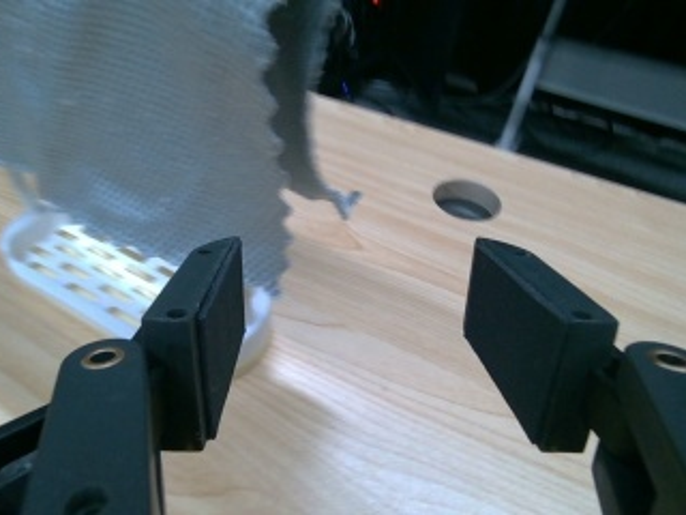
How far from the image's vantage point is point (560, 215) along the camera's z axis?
34.3 cm

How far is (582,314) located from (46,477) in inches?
3.00

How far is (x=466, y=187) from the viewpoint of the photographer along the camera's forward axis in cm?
36.5

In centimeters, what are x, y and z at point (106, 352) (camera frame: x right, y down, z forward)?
(-3.5, 1.4, 6.8)

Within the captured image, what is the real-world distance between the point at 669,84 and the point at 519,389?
1.56 metres

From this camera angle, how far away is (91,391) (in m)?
0.06

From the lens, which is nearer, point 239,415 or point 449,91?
point 239,415

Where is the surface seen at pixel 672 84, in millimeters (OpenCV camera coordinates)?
(886, -466, 1297)

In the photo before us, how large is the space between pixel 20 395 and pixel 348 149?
28.4 cm

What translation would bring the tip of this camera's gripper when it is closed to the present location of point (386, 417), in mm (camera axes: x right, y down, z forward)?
(18, 68, 107)

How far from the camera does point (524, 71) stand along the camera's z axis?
173.4 centimetres

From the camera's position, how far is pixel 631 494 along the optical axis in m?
0.07

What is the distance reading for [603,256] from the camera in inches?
12.38

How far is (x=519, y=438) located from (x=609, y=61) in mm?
1443

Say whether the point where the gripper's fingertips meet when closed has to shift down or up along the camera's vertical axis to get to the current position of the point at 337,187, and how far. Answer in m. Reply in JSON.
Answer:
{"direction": "up", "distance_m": 0.058}

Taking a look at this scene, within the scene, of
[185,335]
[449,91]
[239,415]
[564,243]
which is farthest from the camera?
[449,91]

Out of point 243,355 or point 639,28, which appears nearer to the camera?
point 243,355

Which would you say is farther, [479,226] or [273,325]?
[479,226]

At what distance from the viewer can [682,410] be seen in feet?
0.20

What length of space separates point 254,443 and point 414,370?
8.7 centimetres

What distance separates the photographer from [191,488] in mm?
190

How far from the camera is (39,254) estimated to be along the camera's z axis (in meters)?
0.26

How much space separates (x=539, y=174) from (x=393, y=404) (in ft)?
0.80

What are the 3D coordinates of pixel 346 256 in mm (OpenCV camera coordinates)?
(2, -1, 296)

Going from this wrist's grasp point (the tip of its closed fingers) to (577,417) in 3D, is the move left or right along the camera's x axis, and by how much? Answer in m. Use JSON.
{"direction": "right", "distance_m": 0.036}

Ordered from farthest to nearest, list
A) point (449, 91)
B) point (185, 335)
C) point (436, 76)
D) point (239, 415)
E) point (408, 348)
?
1. point (449, 91)
2. point (436, 76)
3. point (408, 348)
4. point (239, 415)
5. point (185, 335)

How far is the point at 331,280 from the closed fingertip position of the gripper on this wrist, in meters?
0.17
